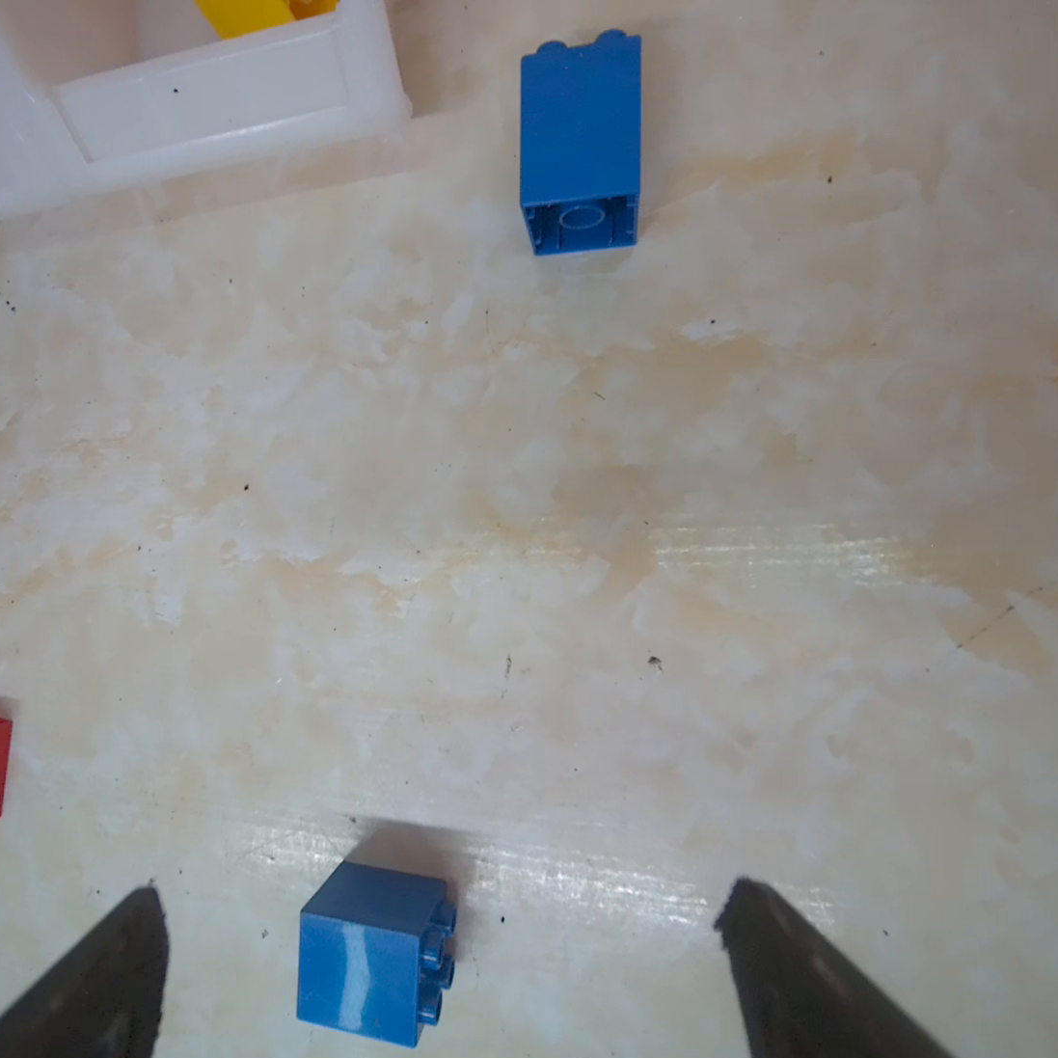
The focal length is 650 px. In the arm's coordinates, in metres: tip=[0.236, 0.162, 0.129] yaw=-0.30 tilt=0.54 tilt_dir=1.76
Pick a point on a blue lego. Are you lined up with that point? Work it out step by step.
Blue lego: pixel (372, 953)
Spot straight below the gripper: (538, 722)
Error right in the image ≈ -0.044 m
Error up in the image ≈ -0.060 m
Image right, in the arm's axes = (cos(yaw), sin(yaw)) = (cos(-0.30), sin(-0.30)) = (0.955, -0.296)
Image up, in the arm's axes = (-sin(yaw), cos(yaw)) = (0.296, 0.955)
Move = error right × image right + error up × image up = -0.044 × (0.955, -0.296) + (-0.060) × (0.296, 0.955) = (-0.060, -0.044) m
Target = tip + move = (0.236, 0.162) + (-0.060, -0.044) = (0.176, 0.118) m
Distance to move = √((-0.060)² + (-0.044)²) = 0.074 m
Lined up (within 0.02 m)? 0.074 ≥ 0.02, so no
